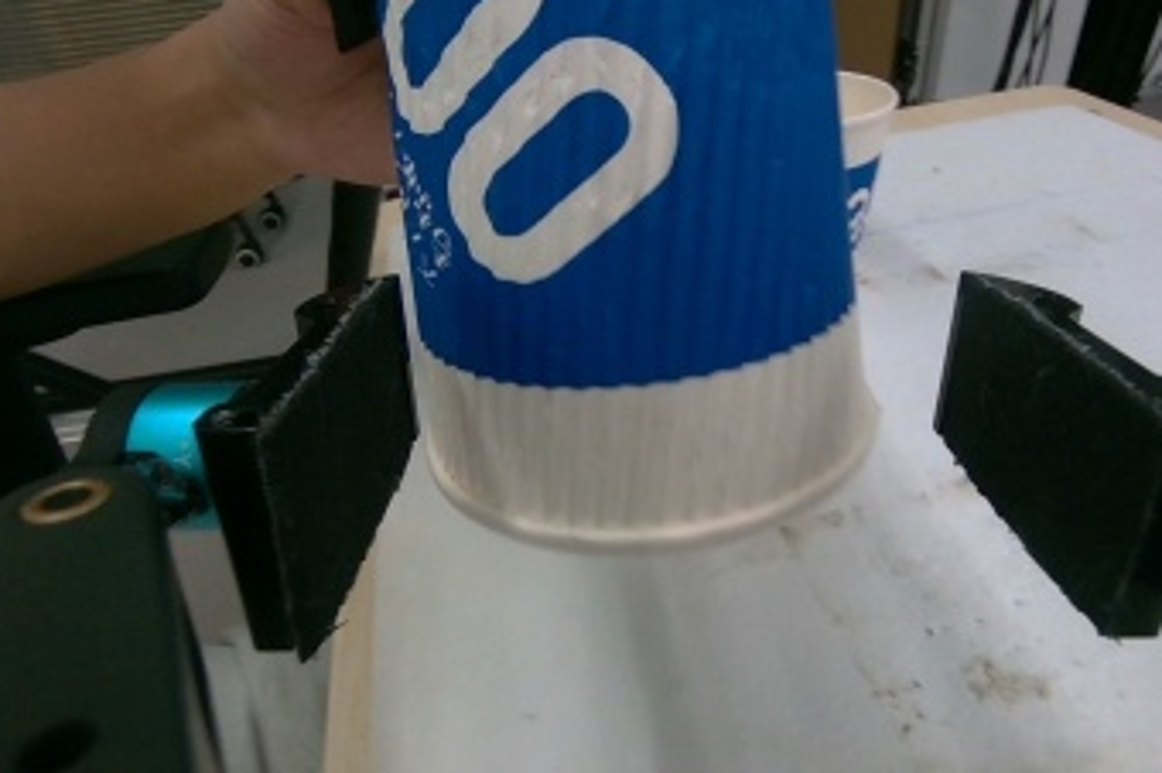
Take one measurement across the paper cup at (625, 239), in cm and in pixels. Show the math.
Actual span ≈ 5.9 cm
Edges: (410, 261), (842, 218)
Span in pixels = √((842 − 410)² + (261 − 218)²) = 434 px
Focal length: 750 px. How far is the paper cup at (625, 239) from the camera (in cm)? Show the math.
Depth = focal length × actual span / span in pixels = 750 × 5.9 / 434 = 10.2 cm
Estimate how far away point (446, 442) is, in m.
0.105
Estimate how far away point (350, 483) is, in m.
0.087
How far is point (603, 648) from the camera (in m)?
0.227
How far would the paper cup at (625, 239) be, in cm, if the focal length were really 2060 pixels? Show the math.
Depth = focal length × actual span / span in pixels = 2060 × 5.9 / 434 = 28.0 cm
